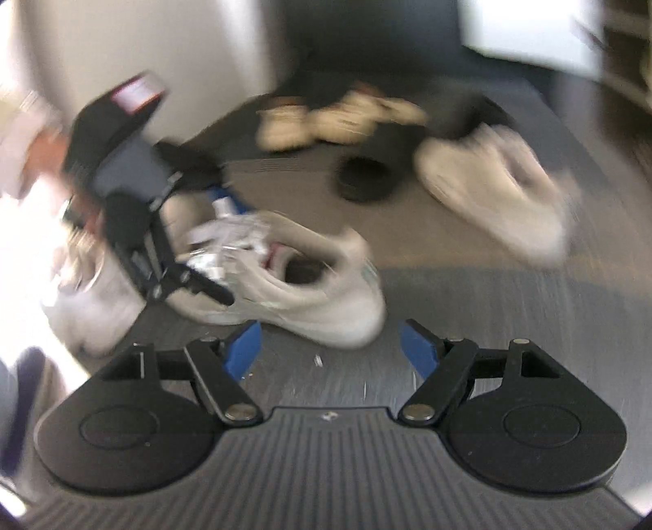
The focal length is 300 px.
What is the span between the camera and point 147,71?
1.742 ft

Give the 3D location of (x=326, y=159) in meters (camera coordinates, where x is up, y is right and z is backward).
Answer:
(0.211, -0.010, -0.611)

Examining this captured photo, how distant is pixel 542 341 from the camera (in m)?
0.264

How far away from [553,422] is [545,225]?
300mm

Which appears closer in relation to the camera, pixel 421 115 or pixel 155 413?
pixel 155 413

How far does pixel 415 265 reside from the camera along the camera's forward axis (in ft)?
1.218

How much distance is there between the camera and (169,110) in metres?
0.633

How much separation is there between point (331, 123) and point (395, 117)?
5.64 inches

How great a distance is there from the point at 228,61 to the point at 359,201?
755 mm

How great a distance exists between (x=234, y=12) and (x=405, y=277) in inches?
38.68

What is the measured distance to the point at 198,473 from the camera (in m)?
0.038

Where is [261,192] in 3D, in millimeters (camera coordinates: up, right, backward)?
(132, -136, -568)

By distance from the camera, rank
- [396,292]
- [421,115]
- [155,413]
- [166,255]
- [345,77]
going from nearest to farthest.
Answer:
[155,413] → [166,255] → [396,292] → [421,115] → [345,77]

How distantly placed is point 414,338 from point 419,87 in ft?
3.428

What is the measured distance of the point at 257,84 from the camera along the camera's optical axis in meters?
0.897

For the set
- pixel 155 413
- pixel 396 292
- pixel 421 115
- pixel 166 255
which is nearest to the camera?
pixel 155 413

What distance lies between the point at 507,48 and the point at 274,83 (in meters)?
0.740

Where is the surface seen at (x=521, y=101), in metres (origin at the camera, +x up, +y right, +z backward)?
(0.512, 0.611, -0.740)

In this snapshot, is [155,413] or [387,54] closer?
[155,413]

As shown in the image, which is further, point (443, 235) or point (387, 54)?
point (387, 54)

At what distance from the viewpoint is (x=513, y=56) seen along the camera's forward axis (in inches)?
23.31

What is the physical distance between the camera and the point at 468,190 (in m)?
0.354

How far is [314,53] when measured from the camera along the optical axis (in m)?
0.945
